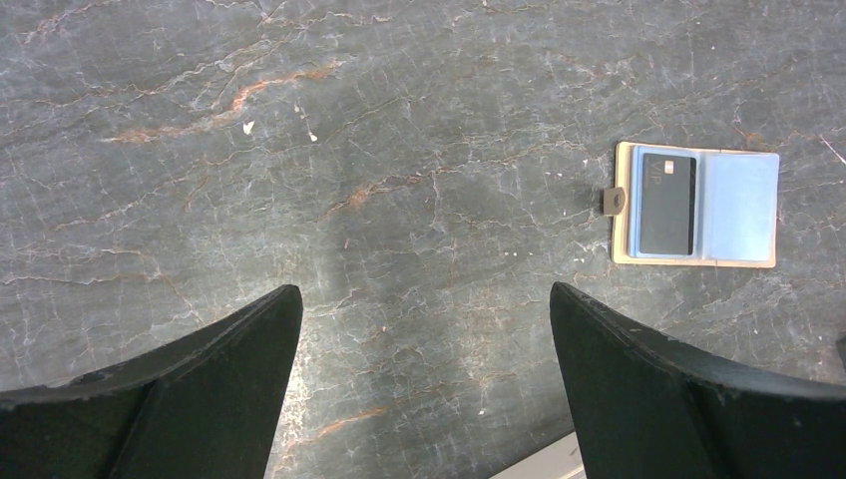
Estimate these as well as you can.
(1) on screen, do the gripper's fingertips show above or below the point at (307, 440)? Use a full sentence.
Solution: The gripper's fingertips appear above the point at (307, 440) in the image.
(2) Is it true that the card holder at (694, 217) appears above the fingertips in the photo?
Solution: Yes.
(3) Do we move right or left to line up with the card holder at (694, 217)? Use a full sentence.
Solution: Relative to my fingers, the card holder is on my right.
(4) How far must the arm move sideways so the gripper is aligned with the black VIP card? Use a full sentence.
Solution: Laterally, the black VIP card lies away from the gripper tips by 8.2 inches to the right.
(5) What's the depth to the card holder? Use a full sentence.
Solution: The camera sees the card holder at a depth of 14.9 inches.
